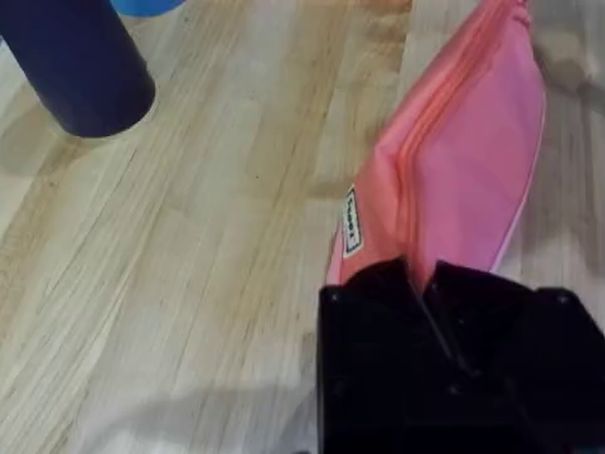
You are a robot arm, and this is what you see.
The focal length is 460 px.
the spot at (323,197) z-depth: 0.30 meters
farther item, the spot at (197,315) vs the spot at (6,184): the spot at (6,184)
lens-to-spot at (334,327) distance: 0.12 meters
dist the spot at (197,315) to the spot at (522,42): 0.23 meters
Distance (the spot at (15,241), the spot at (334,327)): 0.25 meters
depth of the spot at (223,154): 0.32 meters
